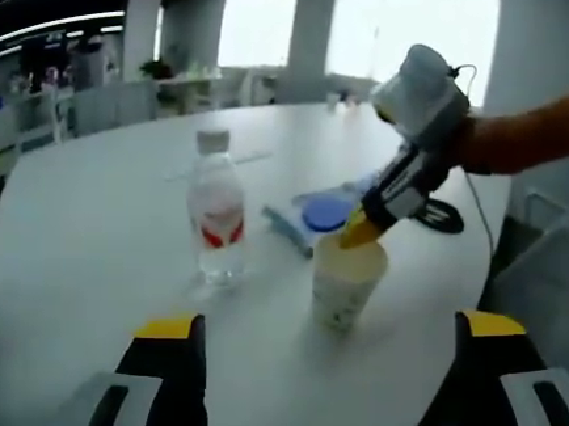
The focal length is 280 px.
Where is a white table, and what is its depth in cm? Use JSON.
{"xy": [101, 243], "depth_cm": 31.3}
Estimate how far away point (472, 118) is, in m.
0.217
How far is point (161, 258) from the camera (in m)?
0.319
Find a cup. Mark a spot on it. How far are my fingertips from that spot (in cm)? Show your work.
Where the fingertips would meet: pixel (317, 306), depth ≈ 12.4 cm
Cup: pixel (346, 283), depth ≈ 22.5 cm
Ahead = object depth - fingertip depth = 22.5 - 12.4 = 10.1 cm
Right of the fingertips ≈ 2.3 cm
Down from the fingertips ≈ 2.1 cm
Straight-line distance = sqrt(ahead^2 + right^2 + down^2) = sqrt(10.1^2 + 2.3^2 + 2.1^2) = 10.6 cm
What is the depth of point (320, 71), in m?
2.962
